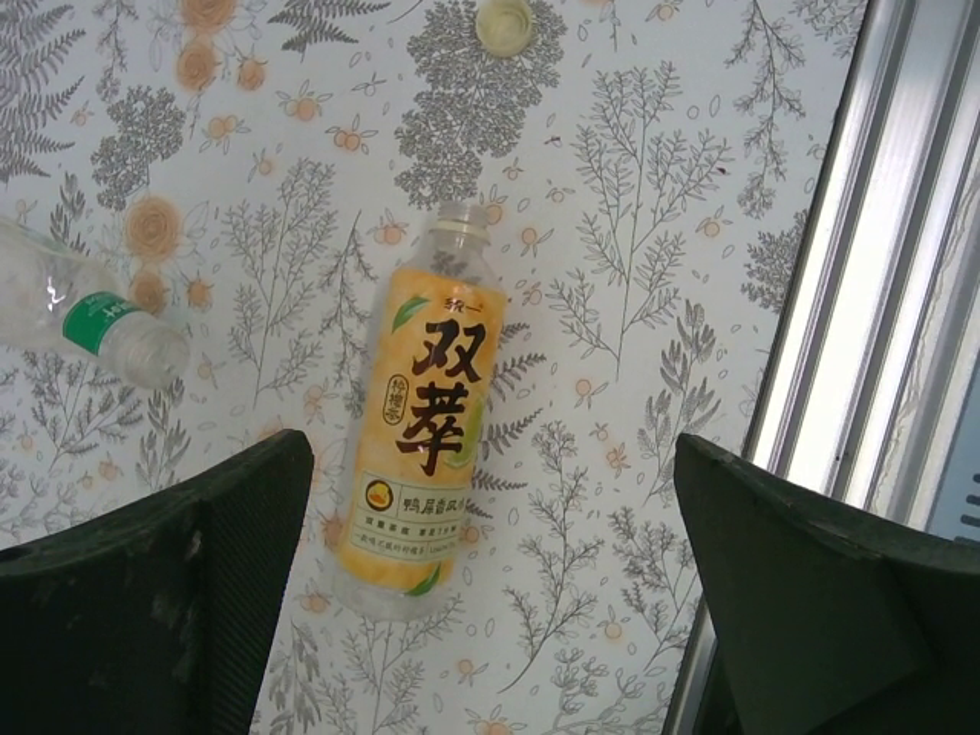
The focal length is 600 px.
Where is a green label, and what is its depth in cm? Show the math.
Location: (100, 310)
Endpoints: (74, 342), (118, 296)
Size in pixels = sqrt((118 - 74)^2 + (342 - 296)^2) = 64 px
Physical size: about 3.5 cm
Depth = focal length * physical size / size in pixels = 600 * 3.5 / 64 = 32.8 cm
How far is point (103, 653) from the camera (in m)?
0.07
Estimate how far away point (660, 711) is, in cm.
32.8
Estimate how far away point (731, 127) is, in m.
0.31
